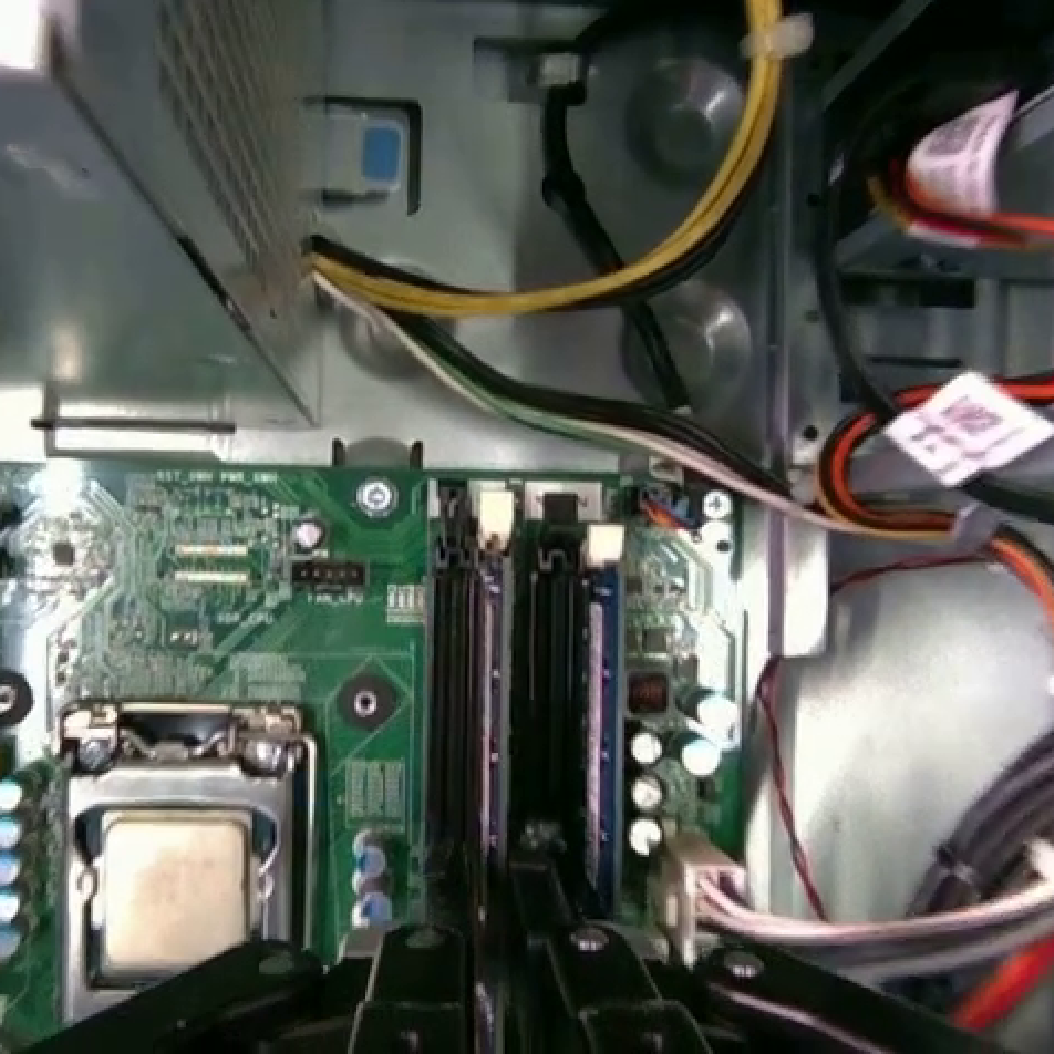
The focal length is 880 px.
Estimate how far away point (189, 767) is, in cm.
17.9
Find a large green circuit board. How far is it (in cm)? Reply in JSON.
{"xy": [149, 583], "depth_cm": 18.4}
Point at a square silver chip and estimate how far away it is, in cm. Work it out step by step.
Position in the image: (173, 904)
Opposite edges: (96, 894), (253, 894)
Apparent size = 253 - 96 = 157 px
Actual size ~ 3.2 cm
Distance from the camera = focal length * actual size / apparent size = 880 * 3.2 / 157 = 17.9 cm
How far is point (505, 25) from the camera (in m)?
0.199
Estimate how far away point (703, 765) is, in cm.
18.1
